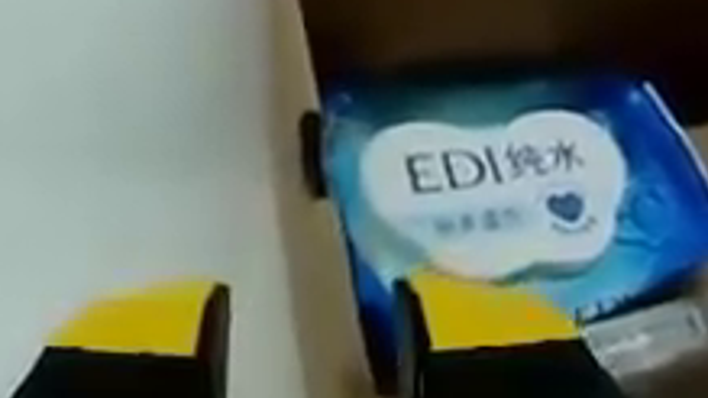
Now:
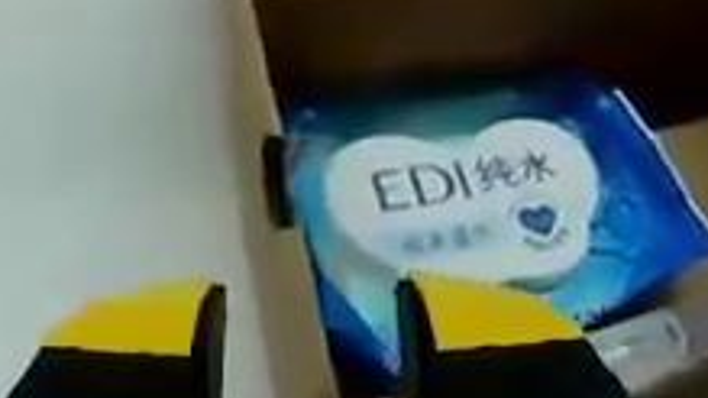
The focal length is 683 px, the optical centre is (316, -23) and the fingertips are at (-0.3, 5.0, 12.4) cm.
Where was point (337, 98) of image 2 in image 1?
[374, 83]
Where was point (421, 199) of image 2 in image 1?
[453, 182]
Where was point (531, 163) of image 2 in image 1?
[560, 152]
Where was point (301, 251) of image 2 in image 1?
[336, 227]
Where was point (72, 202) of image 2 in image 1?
[105, 188]
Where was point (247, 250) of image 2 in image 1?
[280, 229]
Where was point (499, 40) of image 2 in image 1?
[533, 32]
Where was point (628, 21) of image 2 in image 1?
[659, 17]
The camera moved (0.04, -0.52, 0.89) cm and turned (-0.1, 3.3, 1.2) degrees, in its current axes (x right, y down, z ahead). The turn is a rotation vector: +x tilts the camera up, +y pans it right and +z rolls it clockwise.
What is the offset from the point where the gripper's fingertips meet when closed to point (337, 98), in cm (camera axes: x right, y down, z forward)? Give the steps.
Same point in image 1: (374, 83)
Lens distortion: small
Corrected for the turn = (374, 83) rotated by (0.1, -3.3, -1.2) degrees = (337, 81)
Parallax in y = 81 - 98 = -17 px
Pixels from centre = 81 - (-23) = 104 px
Depth = (focal length * move down - pixels from centre * move ahead) / parallax = (683 * (-0.52) - 104 * 0.89) / (-17) = (-355.16 - 92.56) / (-17) = -447.72 / (-17) = 26.3 cm
Right of the camera = (x - centre x) * depth / focal length = (337 - 316) * 26.3 / 683 = 0.8 cm
Down from the camera = (y - centre y) * depth / focal length = (98 - (-23)) * 26.3 / 683 = 4.7 cm
Offset = (right, down, depth) - fingertips = (0.8, 4.7, 26.3) - (-0.3, 5.0, 12.4) = (1.1, -0.3, 13.9) cm
Between the fingers? no
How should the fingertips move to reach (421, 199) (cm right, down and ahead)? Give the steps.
Same point in image 1: (453, 182)
Lens distortion: small
Corrected for the turn = (453, 182) rotated by (0.1, -3.3, -1.2) degrees = (417, 176)
Parallax in y = 176 - 199 = -23 px
Pixels from centre = 176 - (-23) = 199 px
Depth = (focal length * move down - pixels from centre * move ahead) / parallax = (683 * (-0.52) - 199 * 0.89) / (-23) = (-355.16 - 177.11) / (-23) = -532.27 / (-23) = 23.1 cm
Right of the camera ≈ 3.7 cm
Down from the camera ≈ 7.8 cm
Offset = (right, down, depth) - fingertips = (3.7, 7.8, 23.1) - (-0.3, 5.0, 12.4) = (4.0, 2.8, 10.7) cm
Between the fingers? no
